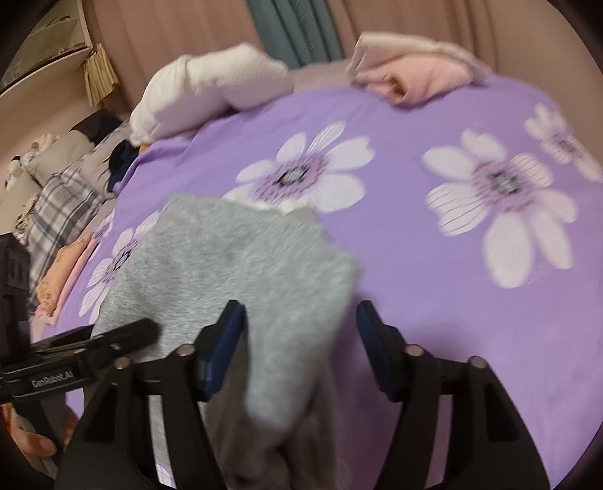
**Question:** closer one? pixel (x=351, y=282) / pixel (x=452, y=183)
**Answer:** Pixel (x=351, y=282)

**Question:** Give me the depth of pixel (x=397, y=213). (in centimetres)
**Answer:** About 21.2 centimetres

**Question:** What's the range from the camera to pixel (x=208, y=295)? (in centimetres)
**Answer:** About 14.3 centimetres

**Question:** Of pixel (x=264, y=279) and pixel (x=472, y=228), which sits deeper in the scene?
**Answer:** Pixel (x=472, y=228)

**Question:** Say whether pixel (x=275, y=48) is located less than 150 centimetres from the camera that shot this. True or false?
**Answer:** True

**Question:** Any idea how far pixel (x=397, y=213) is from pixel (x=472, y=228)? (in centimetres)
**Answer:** About 7.6 centimetres

